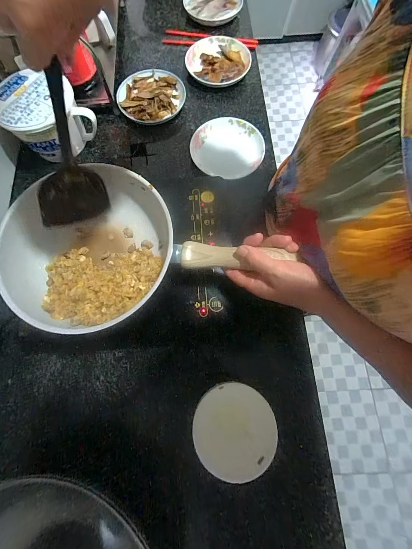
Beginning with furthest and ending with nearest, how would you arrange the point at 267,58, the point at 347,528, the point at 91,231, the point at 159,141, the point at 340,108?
the point at 267,58 > the point at 347,528 > the point at 159,141 > the point at 91,231 > the point at 340,108

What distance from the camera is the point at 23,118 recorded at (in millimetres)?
405

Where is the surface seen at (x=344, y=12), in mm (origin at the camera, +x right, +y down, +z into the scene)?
(807, -1560, 1411)

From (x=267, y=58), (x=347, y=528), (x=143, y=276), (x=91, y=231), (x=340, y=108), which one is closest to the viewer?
(x=340, y=108)

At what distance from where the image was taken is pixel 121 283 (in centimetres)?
36.8

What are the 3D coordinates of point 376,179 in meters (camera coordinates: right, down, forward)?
(0.141, -0.083, 0.216)

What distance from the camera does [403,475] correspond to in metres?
1.20

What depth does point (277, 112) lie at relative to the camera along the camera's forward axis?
1588 millimetres

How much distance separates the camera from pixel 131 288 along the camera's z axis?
0.37 meters

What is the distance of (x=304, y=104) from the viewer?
159.6cm

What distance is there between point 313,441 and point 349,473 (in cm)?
106.9

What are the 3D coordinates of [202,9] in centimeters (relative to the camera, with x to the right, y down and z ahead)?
(-1.2, -70.4, 60.4)

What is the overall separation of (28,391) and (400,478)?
1.48 meters

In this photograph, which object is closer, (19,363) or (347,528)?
(19,363)

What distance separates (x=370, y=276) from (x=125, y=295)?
295 mm

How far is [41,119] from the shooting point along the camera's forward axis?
40.7cm

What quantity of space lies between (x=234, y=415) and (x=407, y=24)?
0.47m

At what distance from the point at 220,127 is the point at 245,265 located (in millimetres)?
381

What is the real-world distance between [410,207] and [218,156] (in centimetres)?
41.1

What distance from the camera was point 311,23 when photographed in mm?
1670

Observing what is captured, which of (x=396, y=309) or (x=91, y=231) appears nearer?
(x=396, y=309)

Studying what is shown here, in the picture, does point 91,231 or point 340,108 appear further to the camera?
point 91,231

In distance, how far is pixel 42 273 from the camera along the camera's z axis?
39.7cm
